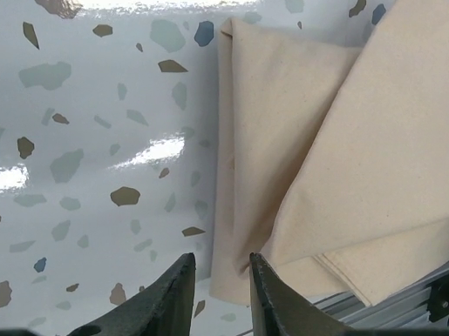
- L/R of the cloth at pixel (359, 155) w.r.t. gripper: Right
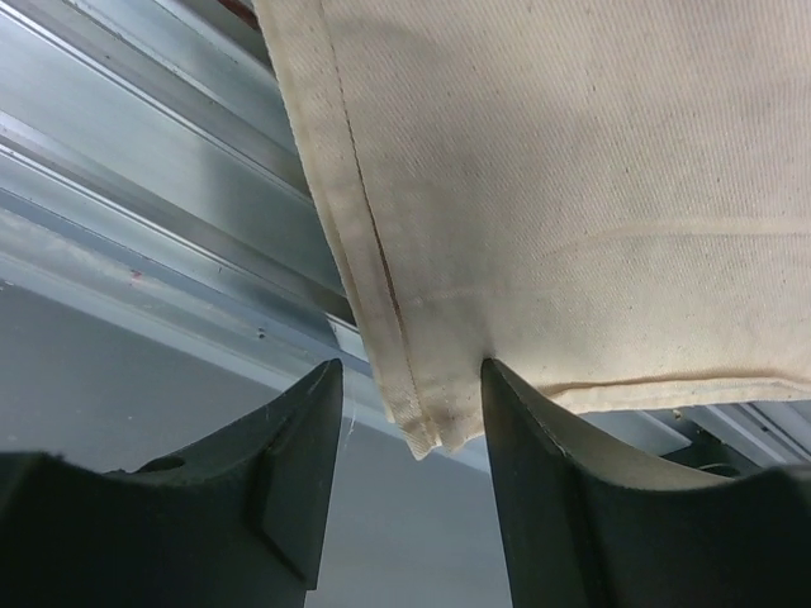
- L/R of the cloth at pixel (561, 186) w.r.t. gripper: Right
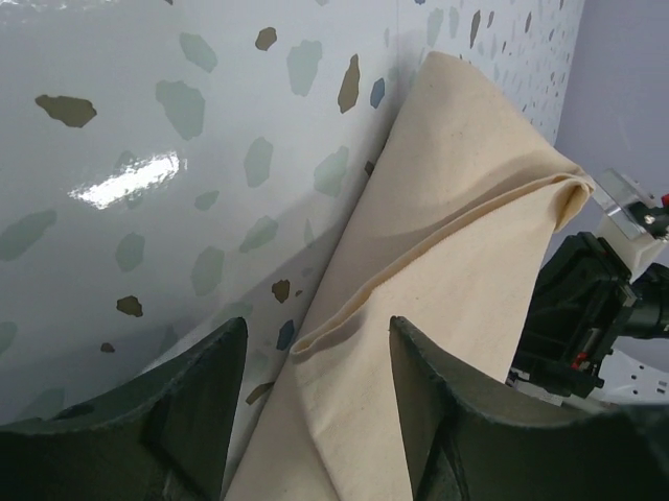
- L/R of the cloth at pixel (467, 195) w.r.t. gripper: Right
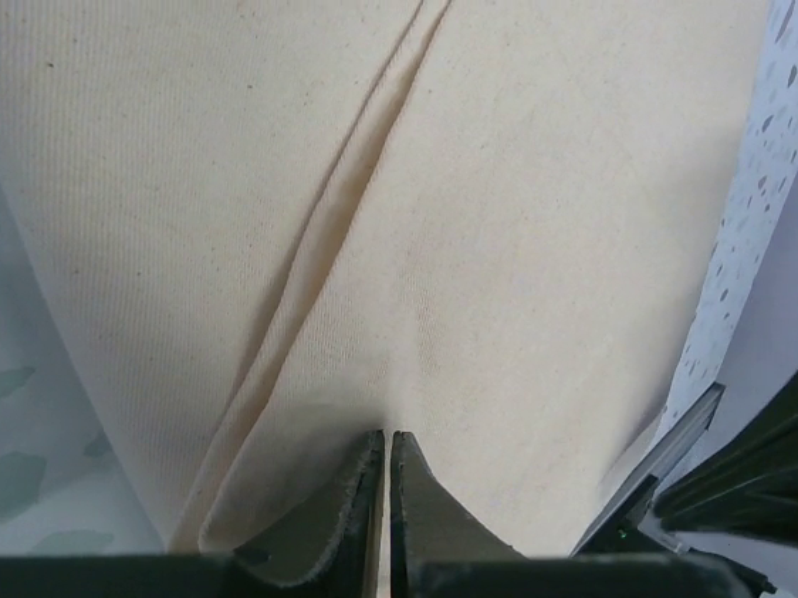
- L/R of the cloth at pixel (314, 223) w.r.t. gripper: Left
